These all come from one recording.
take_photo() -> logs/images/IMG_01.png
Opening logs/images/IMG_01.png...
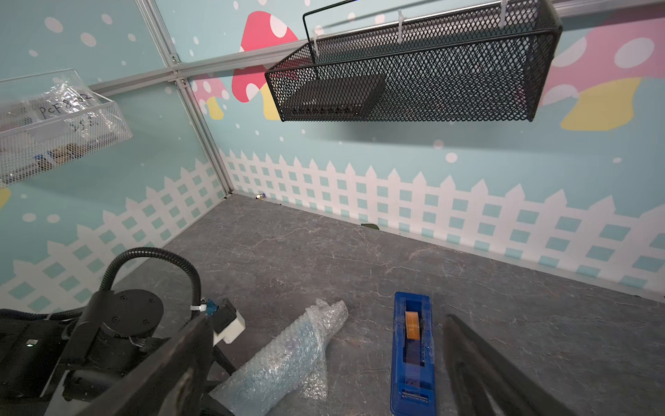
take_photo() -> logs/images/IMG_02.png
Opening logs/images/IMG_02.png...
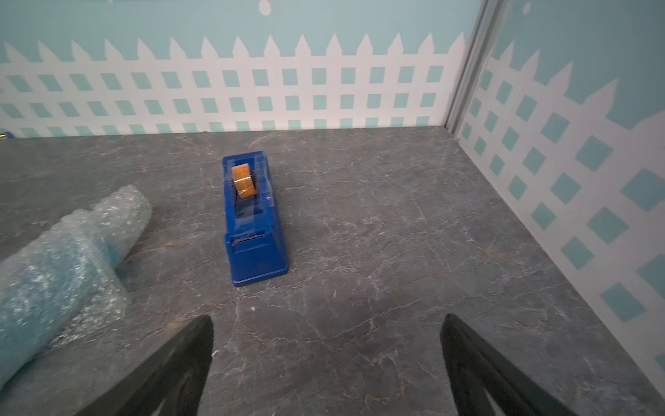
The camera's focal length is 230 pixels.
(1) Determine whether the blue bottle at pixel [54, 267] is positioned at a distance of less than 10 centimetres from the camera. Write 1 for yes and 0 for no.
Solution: 0
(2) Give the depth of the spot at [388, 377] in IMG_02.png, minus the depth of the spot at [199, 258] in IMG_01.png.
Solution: -46.8 centimetres
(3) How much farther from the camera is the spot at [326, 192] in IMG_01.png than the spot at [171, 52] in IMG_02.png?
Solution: 27.7 centimetres
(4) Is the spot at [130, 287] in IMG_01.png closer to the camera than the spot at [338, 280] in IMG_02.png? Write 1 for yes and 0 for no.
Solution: 0
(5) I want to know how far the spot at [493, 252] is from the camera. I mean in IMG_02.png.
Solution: 28.6 centimetres
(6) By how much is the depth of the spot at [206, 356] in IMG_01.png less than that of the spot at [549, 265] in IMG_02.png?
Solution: 17.9 centimetres
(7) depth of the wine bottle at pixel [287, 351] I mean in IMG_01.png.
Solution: 39.2 centimetres
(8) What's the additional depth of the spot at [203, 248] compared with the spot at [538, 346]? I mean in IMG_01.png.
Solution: 31.7 centimetres
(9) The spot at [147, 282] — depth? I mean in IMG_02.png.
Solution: 26.1 centimetres
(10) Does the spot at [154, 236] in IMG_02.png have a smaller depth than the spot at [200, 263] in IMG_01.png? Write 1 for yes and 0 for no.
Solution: 1
